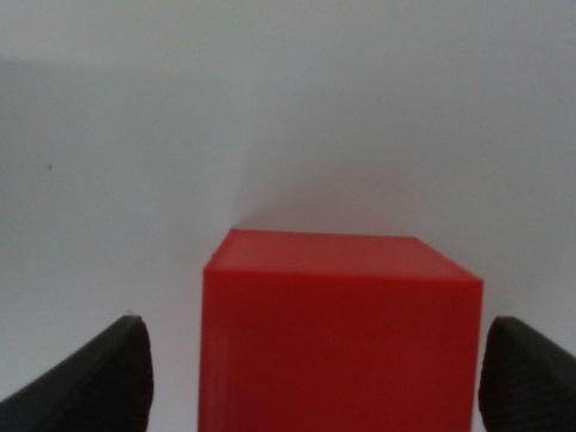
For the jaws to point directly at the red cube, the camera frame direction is up.
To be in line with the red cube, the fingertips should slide three millimetres to the right.
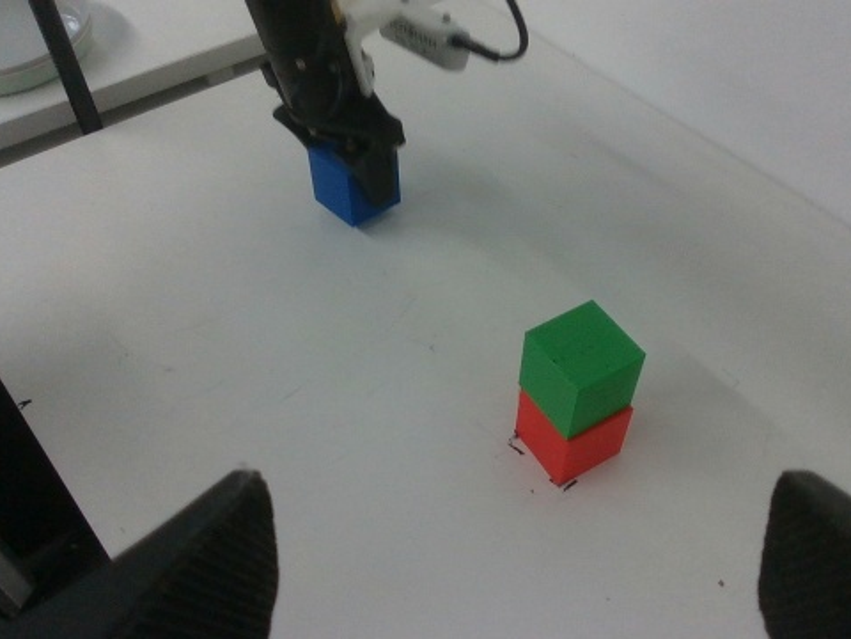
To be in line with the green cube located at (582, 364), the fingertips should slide fifty-two millimetres to the right.
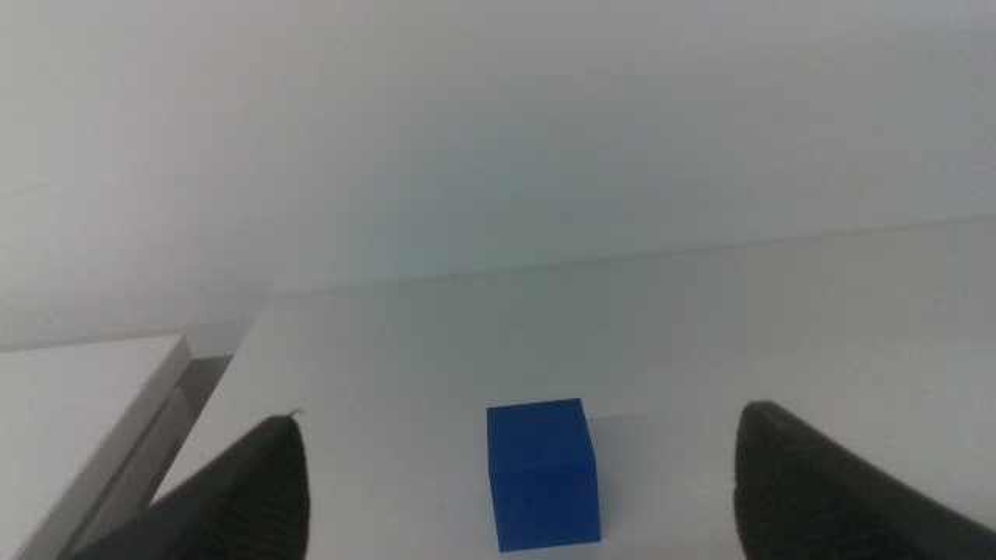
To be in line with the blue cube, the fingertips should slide fifteen millimetres to the right.
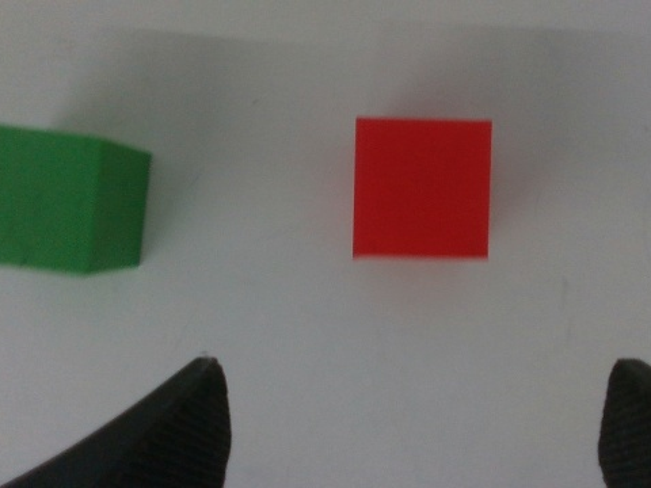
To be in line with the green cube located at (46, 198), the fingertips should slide one hundred twenty-seven millimetres to the left.
